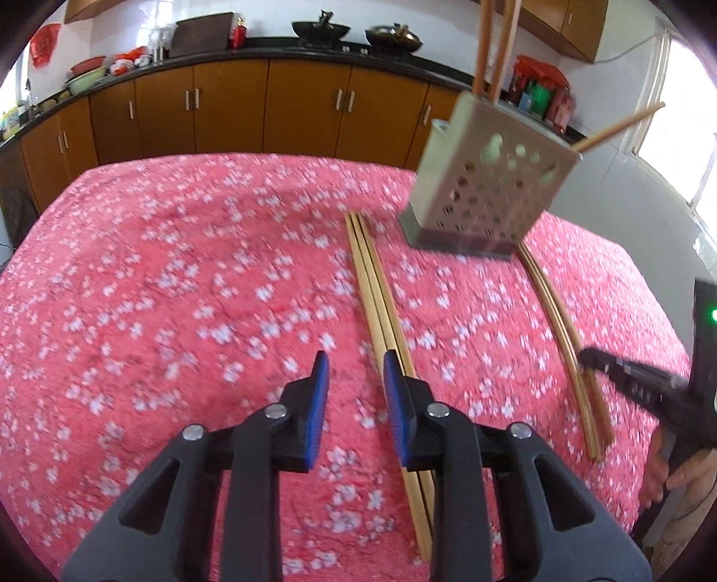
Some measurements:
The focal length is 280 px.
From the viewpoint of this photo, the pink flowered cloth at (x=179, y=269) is 6.7 inches away.
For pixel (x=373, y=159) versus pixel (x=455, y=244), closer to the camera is pixel (x=455, y=244).
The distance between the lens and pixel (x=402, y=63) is 42.5 inches.
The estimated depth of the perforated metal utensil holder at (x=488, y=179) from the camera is 7.3 inches.
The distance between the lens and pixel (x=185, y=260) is 7.0 inches.
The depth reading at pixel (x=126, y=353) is 4.8 inches.
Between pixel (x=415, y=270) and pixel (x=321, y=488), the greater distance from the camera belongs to pixel (x=415, y=270).
